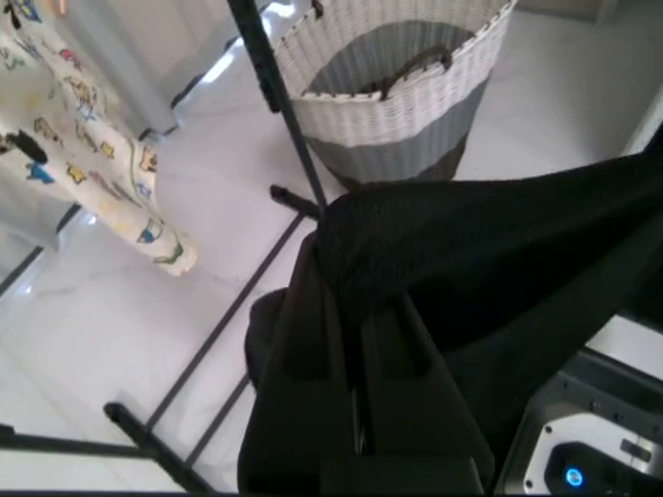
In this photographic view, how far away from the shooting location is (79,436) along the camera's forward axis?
1068 mm

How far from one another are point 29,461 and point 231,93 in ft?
4.09

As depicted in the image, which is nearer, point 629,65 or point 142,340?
point 142,340

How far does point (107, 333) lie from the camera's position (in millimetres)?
1189

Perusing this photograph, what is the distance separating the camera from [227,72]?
5.221ft

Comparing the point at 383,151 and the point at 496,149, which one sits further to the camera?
the point at 496,149

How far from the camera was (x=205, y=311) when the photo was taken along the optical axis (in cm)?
117.1

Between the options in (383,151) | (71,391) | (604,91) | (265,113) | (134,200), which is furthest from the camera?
(265,113)

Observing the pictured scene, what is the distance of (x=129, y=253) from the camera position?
1302 millimetres

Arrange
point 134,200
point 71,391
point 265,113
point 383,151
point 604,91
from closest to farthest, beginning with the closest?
point 134,200
point 383,151
point 71,391
point 604,91
point 265,113

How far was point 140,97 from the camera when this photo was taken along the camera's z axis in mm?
1368

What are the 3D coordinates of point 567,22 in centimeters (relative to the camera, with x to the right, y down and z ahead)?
(71.4, -68.8, 141.1)

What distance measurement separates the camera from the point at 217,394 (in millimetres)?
1063

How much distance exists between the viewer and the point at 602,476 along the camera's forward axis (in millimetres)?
480

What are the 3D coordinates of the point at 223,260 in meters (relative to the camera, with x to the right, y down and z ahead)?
(-0.304, 0.033, 1.236)

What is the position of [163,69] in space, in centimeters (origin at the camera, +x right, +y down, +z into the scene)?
(-56.0, -59.7, 145.3)

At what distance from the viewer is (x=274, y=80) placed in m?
0.79

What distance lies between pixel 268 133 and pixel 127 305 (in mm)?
679

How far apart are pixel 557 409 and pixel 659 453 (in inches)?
3.82

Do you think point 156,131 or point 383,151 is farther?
point 156,131

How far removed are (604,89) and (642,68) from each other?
122 mm

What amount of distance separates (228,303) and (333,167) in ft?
1.46

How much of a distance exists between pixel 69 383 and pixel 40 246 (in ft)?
1.54
